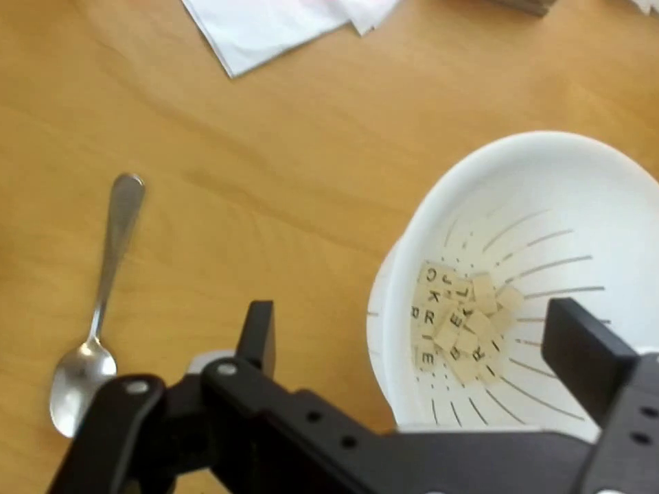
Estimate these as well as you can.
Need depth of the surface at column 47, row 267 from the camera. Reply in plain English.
The camera is 35.8 centimeters from the surface at column 47, row 267.
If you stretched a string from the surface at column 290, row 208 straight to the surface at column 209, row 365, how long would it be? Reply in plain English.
Roughly 32.5 centimeters in a straight line.
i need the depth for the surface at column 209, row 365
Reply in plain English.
That's 11.4 centimeters.
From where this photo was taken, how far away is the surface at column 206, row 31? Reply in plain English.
Approximately 42.7 centimeters.
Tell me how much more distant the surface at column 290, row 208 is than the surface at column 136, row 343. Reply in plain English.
It's 6.0 centimeters deeper.
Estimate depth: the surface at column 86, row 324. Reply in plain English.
The camera is 36.3 centimeters from the surface at column 86, row 324.
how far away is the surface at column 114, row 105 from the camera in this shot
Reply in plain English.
That's 39.1 centimeters.
